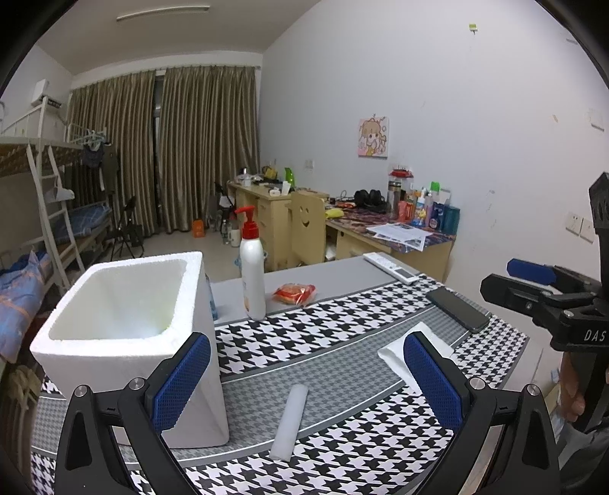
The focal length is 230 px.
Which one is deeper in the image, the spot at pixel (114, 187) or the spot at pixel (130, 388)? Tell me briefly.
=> The spot at pixel (114, 187), it's more distant.
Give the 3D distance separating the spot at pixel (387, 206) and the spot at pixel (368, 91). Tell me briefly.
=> I'd say 0.97 m.
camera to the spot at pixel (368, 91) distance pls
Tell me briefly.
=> 1.35 m, roughly.
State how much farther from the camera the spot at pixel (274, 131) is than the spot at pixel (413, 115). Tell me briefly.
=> 1.76 m, approximately.
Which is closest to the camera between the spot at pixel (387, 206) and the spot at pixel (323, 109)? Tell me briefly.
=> Looks like the spot at pixel (387, 206).
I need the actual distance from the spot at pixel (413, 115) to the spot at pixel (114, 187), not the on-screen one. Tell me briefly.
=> ~3.78 m
